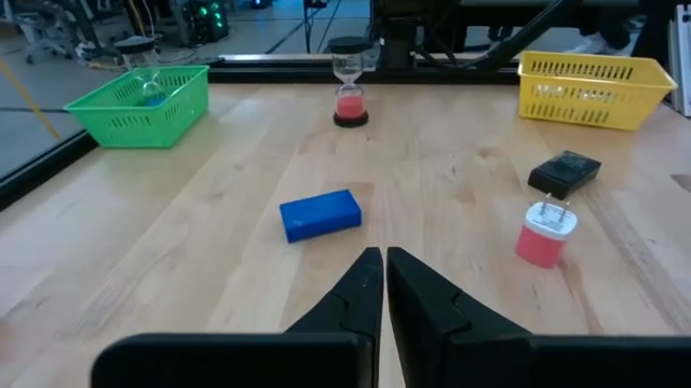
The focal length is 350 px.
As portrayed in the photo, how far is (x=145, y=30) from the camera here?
358.6cm

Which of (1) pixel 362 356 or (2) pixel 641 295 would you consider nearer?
(1) pixel 362 356

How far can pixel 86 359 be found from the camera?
206mm

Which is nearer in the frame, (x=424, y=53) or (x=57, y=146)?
(x=57, y=146)

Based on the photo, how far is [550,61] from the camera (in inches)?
18.80

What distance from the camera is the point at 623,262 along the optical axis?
24.8 centimetres

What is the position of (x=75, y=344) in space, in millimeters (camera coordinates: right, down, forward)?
(-169, 91, 214)

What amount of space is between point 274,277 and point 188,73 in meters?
0.374

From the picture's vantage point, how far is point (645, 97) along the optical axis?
0.374 m

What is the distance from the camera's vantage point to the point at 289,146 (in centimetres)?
40.9

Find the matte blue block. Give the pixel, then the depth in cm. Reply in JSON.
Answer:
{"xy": [320, 216], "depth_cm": 28.0}

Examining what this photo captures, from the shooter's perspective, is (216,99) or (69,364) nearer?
(69,364)

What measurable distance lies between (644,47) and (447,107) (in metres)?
0.290

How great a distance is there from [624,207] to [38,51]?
17.649 feet

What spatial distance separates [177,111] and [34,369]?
30.0 centimetres

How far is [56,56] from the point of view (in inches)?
153.97

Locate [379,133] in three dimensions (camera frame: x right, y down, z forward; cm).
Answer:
(3.8, -7.8, 42.7)

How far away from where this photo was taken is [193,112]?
0.461 meters
